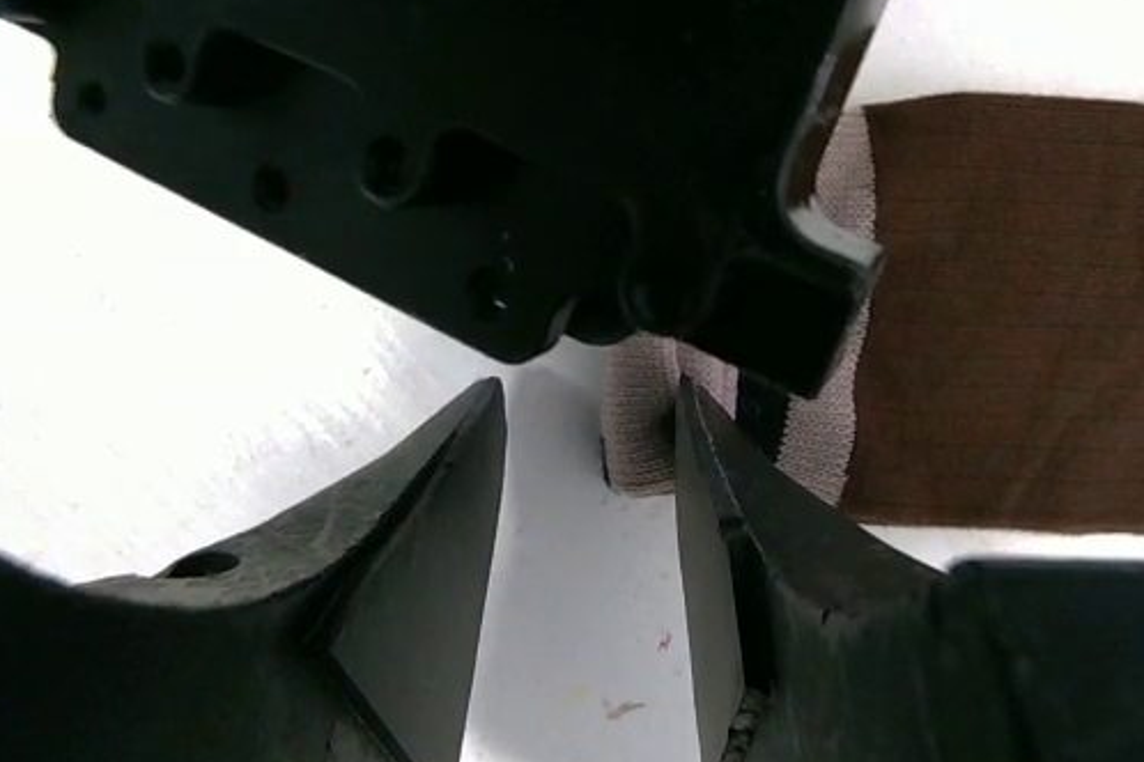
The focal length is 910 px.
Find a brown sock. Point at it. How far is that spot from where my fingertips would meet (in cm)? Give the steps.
Where the fingertips would meet: at (585, 401), depth ≈ 14.9 cm
Brown sock: at (1096, 352), depth ≈ 16.7 cm
Forward = object depth - fingertip depth = 16.7 - 14.9 = 1.8 cm
Right of the fingertips ≈ 9.4 cm
Down from the fingertips ≈ -0.7 cm
Total distance = √(forward² + right² + down²) = √(1.8² + 9.4² + (-0.7)²) = 9.6 cm
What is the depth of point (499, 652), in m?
0.165
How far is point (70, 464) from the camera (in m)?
0.158
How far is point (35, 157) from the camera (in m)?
0.156
